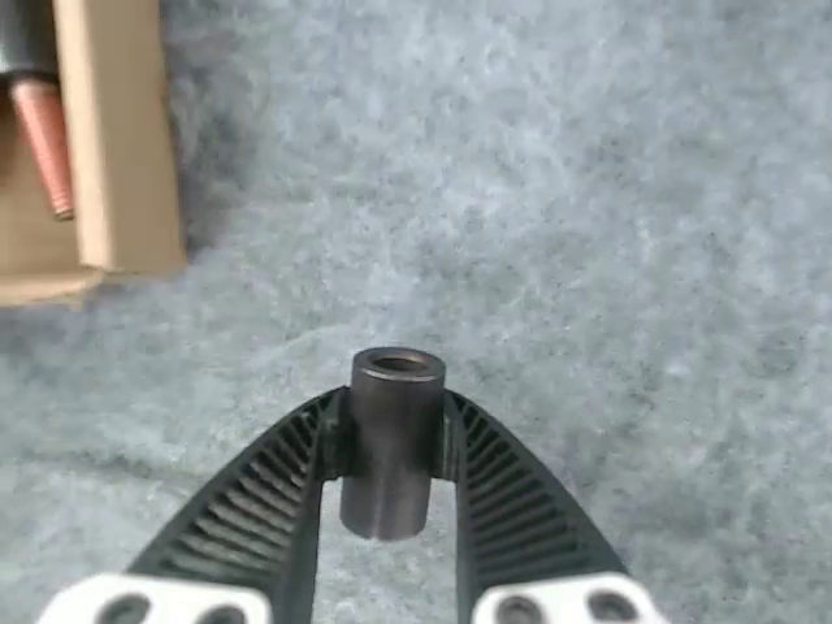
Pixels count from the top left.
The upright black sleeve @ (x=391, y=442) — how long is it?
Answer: 1.6 inches.
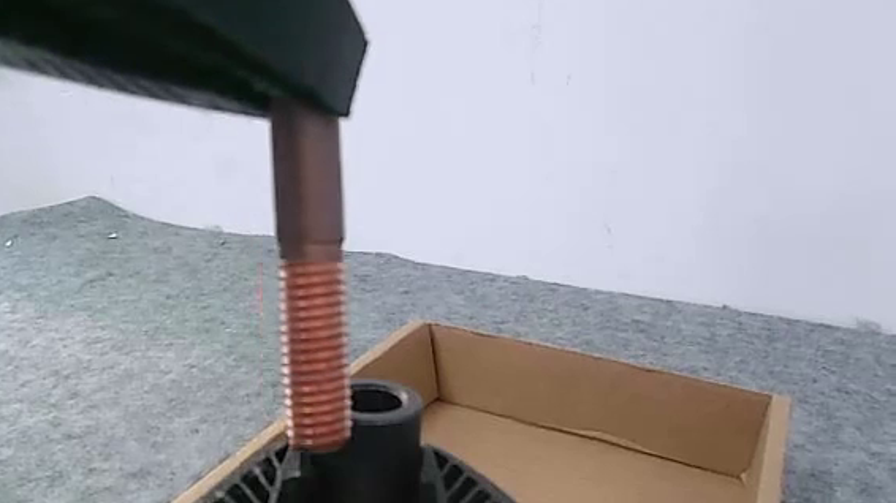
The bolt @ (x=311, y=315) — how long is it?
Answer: 1.8 inches.
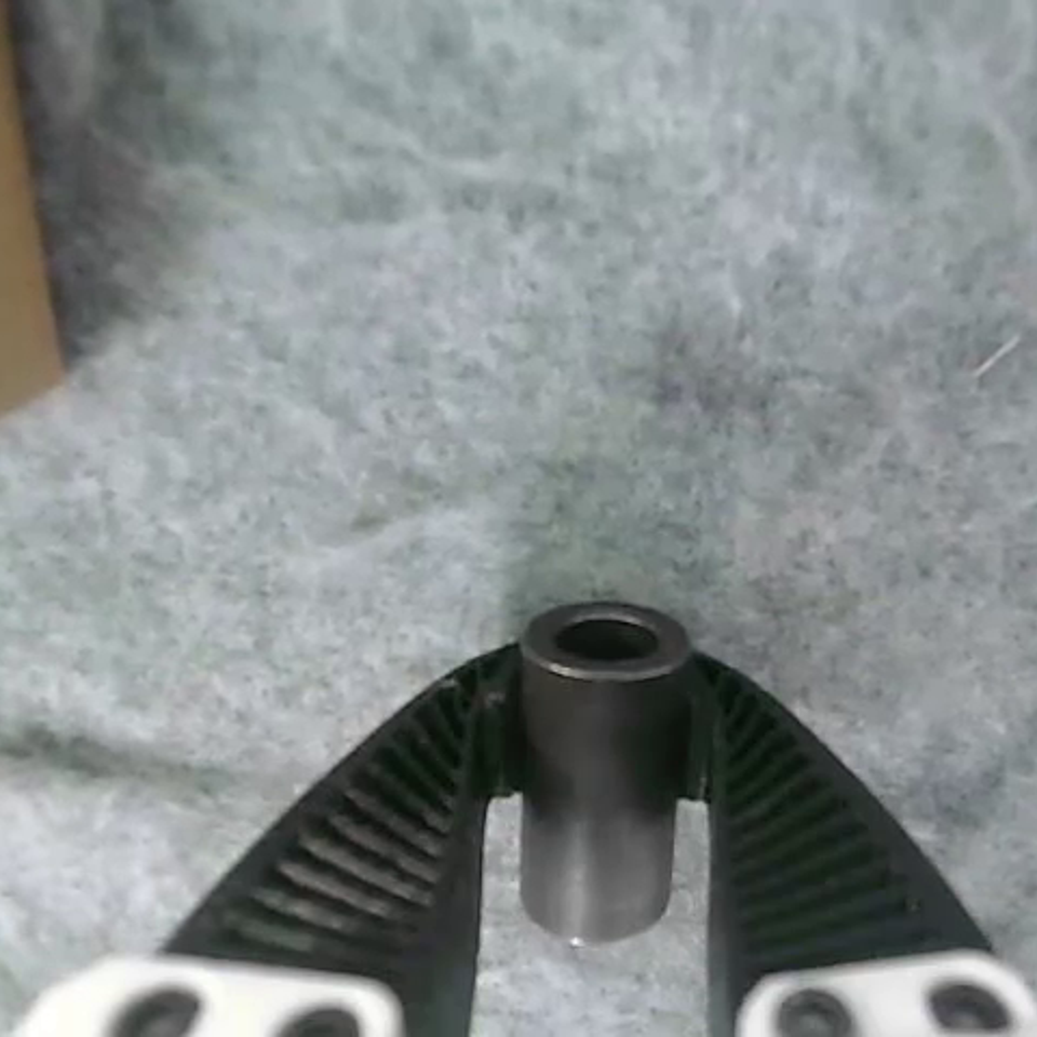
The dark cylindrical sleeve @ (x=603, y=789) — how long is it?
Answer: 1.6 inches.
